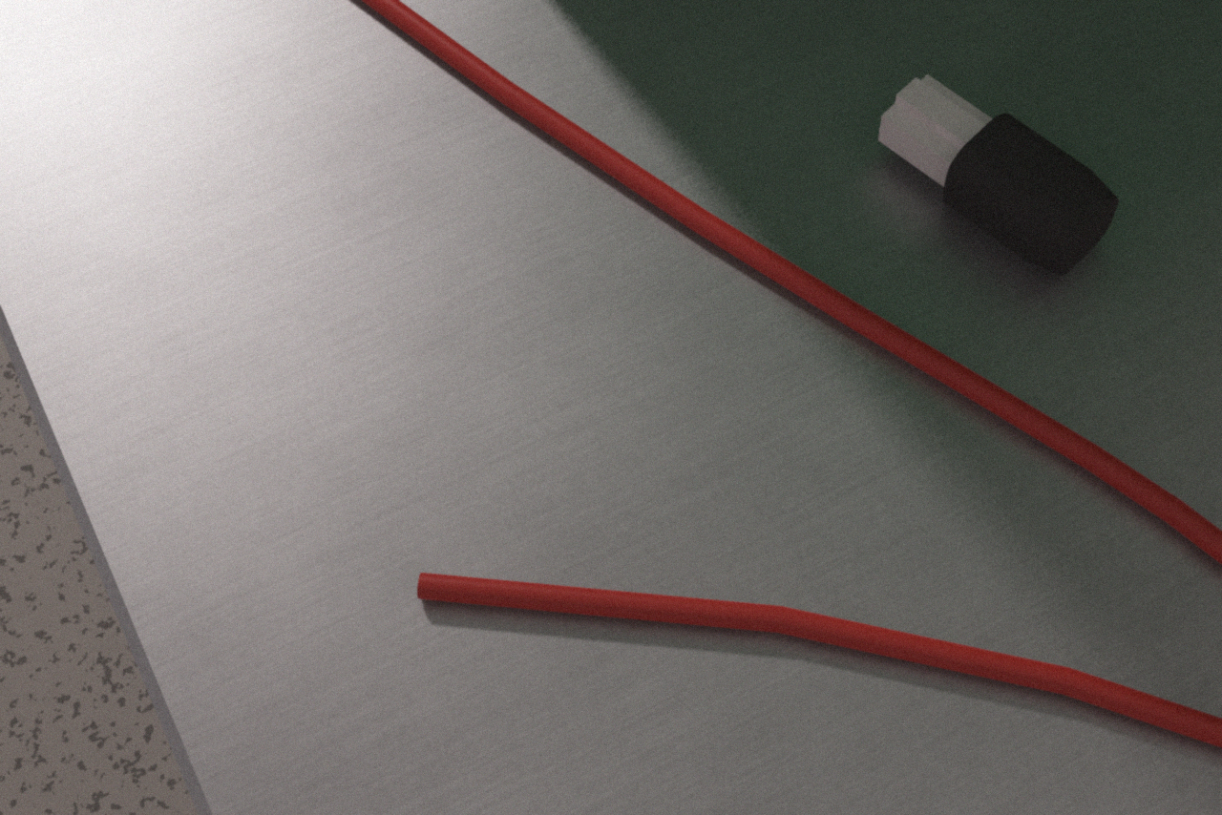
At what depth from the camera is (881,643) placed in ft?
0.857

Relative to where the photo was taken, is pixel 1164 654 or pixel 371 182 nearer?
pixel 1164 654

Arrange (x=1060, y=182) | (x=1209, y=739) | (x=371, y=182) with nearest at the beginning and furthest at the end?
1. (x=1209, y=739)
2. (x=1060, y=182)
3. (x=371, y=182)

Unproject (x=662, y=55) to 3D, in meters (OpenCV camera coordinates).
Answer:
(0.009, -0.061, 0.319)

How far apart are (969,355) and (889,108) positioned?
4.4cm

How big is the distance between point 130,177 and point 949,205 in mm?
137

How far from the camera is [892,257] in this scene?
0.976 ft

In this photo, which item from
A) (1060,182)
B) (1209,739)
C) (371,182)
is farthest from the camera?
(371,182)

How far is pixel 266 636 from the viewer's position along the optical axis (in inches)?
10.57

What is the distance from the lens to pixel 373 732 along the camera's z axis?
26.1cm

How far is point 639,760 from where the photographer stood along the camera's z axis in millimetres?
258

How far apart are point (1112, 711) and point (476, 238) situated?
0.408 feet

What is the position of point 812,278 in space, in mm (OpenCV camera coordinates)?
(32, -21, 292)

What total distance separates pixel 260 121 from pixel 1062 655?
0.524ft

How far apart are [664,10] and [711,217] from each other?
4.8 cm

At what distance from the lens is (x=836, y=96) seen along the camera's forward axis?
1.029 ft

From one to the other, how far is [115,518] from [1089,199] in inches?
6.21

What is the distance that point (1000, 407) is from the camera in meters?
0.280

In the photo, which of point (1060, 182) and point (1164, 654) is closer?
point (1164, 654)

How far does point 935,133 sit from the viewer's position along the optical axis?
0.296m

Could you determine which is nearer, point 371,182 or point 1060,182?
point 1060,182

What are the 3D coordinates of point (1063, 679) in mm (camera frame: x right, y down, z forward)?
(64, 38, 258)

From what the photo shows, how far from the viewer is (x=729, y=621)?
0.264 meters
